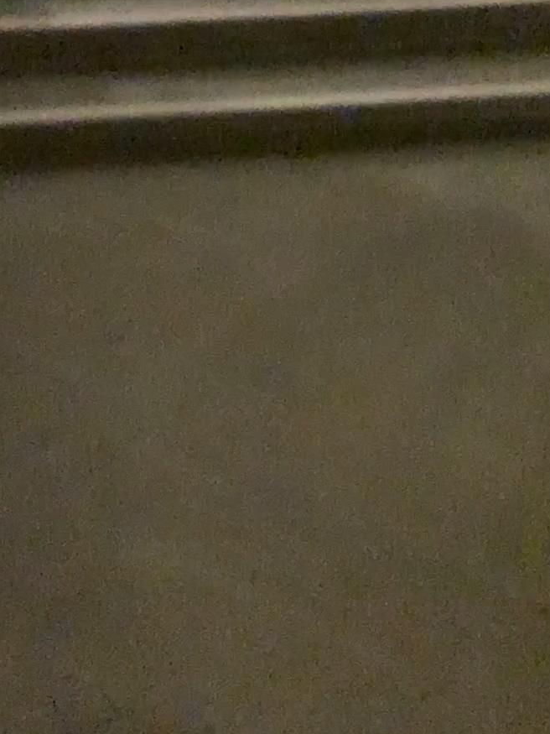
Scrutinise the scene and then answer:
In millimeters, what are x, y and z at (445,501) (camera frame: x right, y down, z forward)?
(290, 224, 2357)

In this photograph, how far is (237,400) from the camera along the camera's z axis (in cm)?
262

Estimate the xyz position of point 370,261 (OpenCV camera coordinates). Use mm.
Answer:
(213, -236, 3054)

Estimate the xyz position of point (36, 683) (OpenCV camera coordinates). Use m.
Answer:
(-0.34, 0.45, 2.04)

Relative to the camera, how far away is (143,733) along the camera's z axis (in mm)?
1959

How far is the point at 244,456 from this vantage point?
247cm

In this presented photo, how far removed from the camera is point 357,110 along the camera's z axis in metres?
3.57

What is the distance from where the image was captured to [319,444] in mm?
2499

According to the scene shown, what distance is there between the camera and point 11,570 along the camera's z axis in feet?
7.34

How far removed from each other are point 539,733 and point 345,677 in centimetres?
28

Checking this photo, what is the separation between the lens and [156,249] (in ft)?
10.2

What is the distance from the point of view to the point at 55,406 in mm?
2608

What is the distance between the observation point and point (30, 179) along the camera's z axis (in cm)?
341
